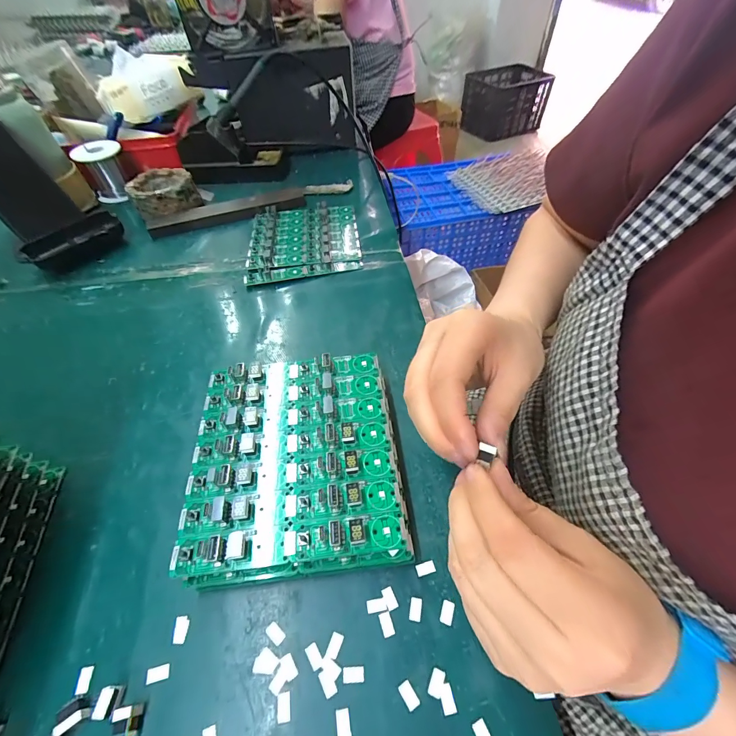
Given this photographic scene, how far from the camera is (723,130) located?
0.15 meters

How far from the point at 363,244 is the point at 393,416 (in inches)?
9.90

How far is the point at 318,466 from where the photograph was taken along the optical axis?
238 millimetres

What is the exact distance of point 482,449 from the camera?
173 millimetres

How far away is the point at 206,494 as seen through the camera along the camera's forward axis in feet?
0.75

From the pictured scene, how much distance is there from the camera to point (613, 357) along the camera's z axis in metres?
0.18

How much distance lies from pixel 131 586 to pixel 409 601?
0.18m

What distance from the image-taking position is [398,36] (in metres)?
1.23

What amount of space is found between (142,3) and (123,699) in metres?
2.03

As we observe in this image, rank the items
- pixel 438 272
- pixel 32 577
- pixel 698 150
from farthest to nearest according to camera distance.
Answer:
pixel 438 272 > pixel 32 577 > pixel 698 150

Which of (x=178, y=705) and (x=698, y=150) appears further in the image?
(x=178, y=705)

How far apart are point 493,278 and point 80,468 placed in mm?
1135

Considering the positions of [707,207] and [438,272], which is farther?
[438,272]

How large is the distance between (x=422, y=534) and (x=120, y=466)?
23.5 centimetres

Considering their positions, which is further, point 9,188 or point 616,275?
point 9,188

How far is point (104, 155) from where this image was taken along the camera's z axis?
49.0cm

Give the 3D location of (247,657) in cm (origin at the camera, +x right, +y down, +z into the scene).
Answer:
(-6.9, 16.5, 20.1)

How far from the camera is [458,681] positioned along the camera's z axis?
19.0cm

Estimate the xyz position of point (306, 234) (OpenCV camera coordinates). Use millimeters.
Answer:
(-80, -174, 456)

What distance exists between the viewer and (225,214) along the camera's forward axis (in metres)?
0.48

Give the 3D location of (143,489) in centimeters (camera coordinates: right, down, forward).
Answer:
(-16.7, 9.0, 26.2)

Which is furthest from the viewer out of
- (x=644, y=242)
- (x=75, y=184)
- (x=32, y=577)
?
(x=75, y=184)

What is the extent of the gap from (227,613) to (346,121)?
2.283 ft
